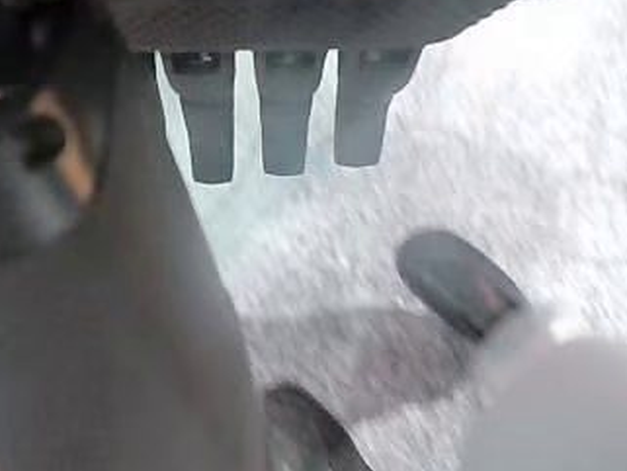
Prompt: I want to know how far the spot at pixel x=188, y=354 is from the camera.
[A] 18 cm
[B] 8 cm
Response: [B]

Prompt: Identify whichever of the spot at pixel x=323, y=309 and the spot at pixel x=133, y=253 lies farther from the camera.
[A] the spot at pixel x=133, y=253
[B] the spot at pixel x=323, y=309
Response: [B]

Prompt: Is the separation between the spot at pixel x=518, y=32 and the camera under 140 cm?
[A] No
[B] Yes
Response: [B]

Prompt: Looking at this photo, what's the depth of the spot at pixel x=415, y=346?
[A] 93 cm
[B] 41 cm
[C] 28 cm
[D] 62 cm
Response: [D]

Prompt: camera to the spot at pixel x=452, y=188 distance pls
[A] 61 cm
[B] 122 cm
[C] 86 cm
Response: [A]

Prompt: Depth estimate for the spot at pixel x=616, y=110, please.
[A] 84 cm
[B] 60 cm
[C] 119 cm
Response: [B]

